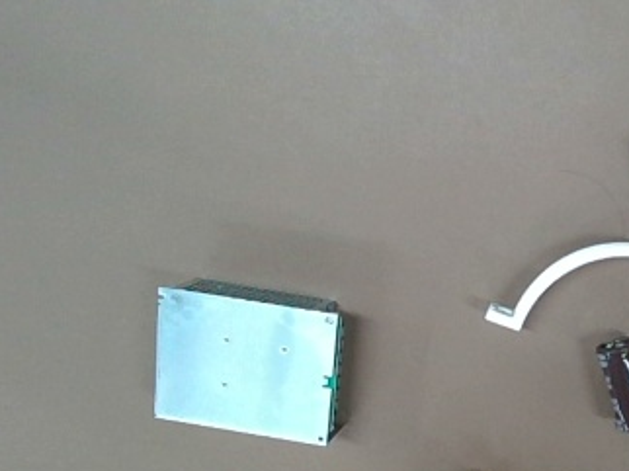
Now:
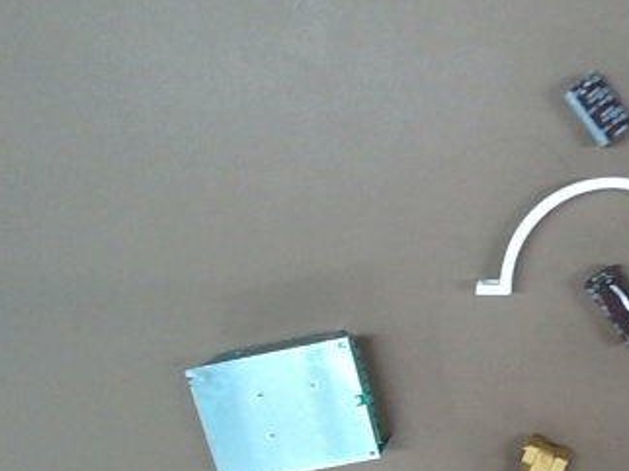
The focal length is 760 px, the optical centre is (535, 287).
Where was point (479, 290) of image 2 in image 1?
[489, 314]
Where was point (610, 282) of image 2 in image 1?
[624, 355]
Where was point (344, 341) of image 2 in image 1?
[333, 317]
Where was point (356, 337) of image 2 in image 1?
[346, 315]
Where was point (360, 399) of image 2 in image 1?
[328, 381]
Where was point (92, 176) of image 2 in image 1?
[134, 54]
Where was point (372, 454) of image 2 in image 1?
[319, 439]
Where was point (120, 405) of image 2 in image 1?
[78, 295]
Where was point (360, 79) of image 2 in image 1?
[446, 57]
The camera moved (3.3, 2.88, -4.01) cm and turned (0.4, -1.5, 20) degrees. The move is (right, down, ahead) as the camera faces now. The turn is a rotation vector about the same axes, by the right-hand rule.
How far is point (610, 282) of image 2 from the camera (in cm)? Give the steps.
Match in image 1: (624, 355)
Lens distortion: small
Corrected for the turn = (624, 355) rotated by (-0.4, 1.5, -20) degrees = (663, 322)
Parallax in x = 663 - 610 = 53 px
Pixels from centre = 663 - 535 = 128 px
Depth = (focal length × move right - pixels from centre × move ahead) / parallax = (760 × 3.3 - 128 × (-4.01)) / 53 = (2508 - (-513.28)) / 53 = 3021.28 / 53 = 57.0 cm
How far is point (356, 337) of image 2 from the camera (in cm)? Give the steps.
Match in image 1: (346, 315)
Lens distortion: small
Corrected for the turn = (346, 315) rotated by (-0.4, 1.5, -20) degrees = (388, 379)
Parallax in y = 379 - 337 = 42 px
Pixels from centre = 379 - 287 = 92 px
Depth = (focal length × move down - pixels from centre × move ahead) / parallax = (760 × 2.88 - 92 × (-4.01)) / 42 = (2188.8 - (-368.92)) / 42 = 2557.72 / 42 = 60.9 cm
